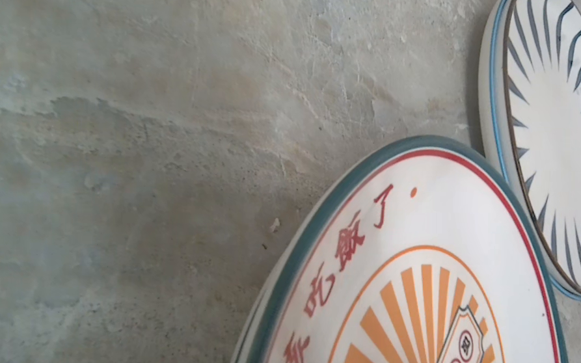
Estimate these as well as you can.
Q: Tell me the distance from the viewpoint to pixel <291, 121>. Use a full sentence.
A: In this image, the depth of pixel <291, 121> is roughly 17.0 centimeters.
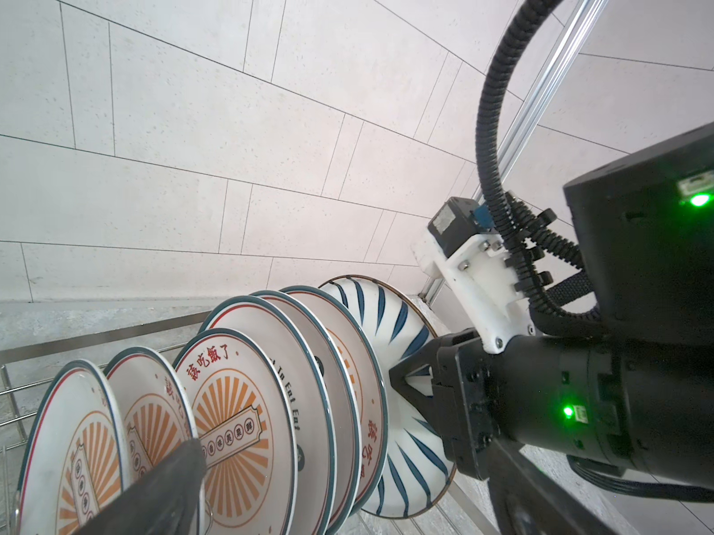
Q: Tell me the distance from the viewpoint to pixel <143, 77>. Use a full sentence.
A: In this image, the depth of pixel <143, 77> is roughly 34.9 centimeters.
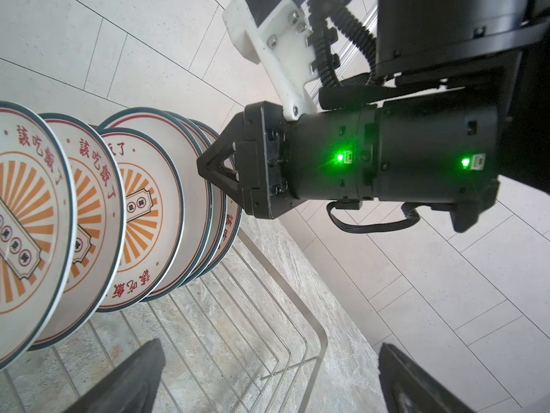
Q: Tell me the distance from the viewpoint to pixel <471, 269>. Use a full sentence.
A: In this image, the depth of pixel <471, 269> is roughly 57.1 centimeters.
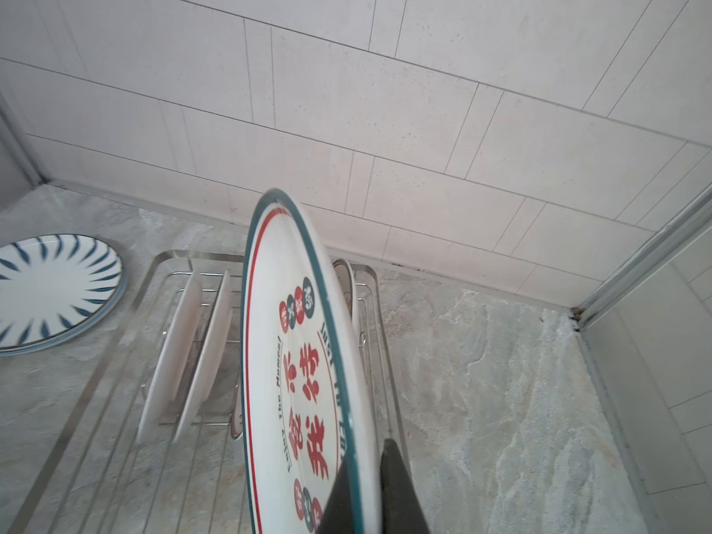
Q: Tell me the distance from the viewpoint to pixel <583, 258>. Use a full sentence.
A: In this image, the depth of pixel <583, 258> is roughly 58.2 centimeters.
